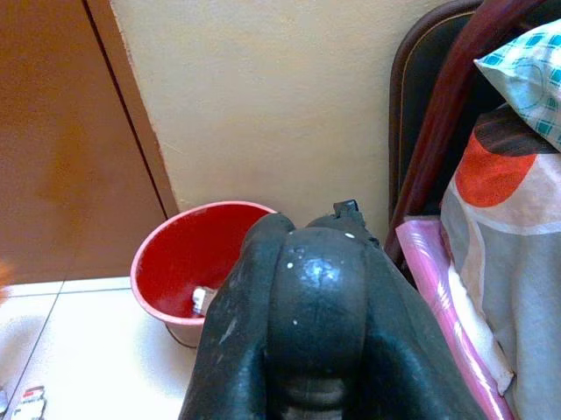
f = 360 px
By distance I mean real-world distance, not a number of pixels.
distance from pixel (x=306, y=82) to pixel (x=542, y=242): 39.8 cm
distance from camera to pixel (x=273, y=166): 71.1 cm
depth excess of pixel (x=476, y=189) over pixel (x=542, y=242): 10.4 cm
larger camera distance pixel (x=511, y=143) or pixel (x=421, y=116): pixel (x=421, y=116)
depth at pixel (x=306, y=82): 58.8 cm
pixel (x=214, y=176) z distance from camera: 72.6 cm
